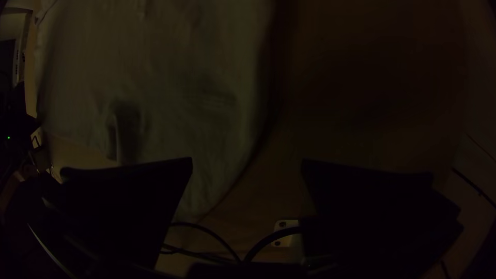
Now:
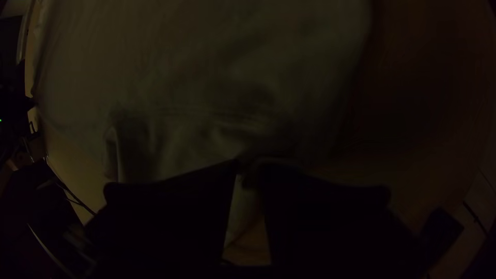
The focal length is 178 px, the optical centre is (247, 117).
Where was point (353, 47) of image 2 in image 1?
[267, 32]
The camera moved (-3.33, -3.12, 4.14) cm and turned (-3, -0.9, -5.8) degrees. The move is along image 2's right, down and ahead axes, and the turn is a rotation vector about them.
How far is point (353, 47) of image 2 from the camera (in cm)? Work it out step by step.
Same point in image 1: (267, 32)
Lens distortion: too large to triangulate
Depth by eye ≈ 7.7 cm
